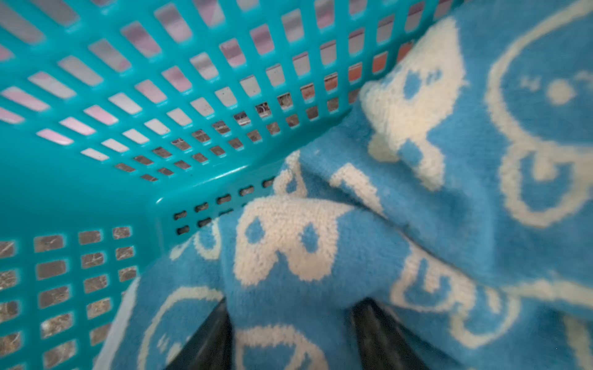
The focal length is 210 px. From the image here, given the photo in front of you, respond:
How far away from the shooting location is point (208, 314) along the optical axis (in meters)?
0.08

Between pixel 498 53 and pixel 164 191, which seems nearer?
pixel 498 53

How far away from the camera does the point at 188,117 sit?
0.296ft

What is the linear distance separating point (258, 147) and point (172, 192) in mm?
60

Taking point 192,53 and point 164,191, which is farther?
point 164,191

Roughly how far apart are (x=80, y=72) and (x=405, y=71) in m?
0.11

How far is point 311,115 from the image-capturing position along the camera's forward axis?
111 mm

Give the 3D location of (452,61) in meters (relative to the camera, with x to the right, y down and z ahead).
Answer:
(0.049, -0.036, 0.065)

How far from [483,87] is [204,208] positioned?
138mm

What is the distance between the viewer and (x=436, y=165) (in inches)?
2.57

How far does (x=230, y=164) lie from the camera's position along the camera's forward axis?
121 mm

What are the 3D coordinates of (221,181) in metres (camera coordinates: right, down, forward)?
(-0.044, -0.002, 0.126)

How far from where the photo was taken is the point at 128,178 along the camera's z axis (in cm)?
11.0

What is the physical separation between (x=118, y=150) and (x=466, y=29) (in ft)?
0.46

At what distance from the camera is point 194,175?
0.12 m

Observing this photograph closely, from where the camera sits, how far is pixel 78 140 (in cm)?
8.2

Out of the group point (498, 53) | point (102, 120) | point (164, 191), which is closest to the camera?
point (498, 53)

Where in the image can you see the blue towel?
(449,192)
